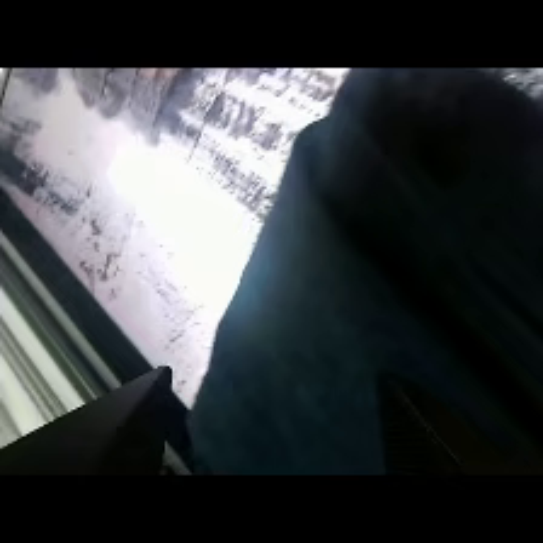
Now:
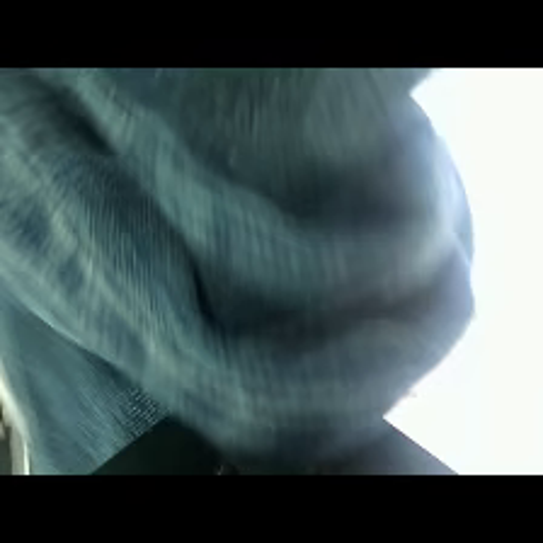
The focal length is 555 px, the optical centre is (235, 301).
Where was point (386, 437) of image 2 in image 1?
on the gripper
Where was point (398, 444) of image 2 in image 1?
on the gripper
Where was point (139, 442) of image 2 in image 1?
on the gripper
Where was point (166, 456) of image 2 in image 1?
on the gripper
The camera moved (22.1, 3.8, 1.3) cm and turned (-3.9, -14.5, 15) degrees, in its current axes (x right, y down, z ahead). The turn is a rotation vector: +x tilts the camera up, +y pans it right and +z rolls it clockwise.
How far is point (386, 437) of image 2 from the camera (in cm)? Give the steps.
Match in image 1: it moves with the camera, so can't triangulate
Estimated depth: about 11.6 cm
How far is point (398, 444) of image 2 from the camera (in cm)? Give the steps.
Match in image 1: it moves with the camera, so can't triangulate
Estimated depth: about 11.3 cm
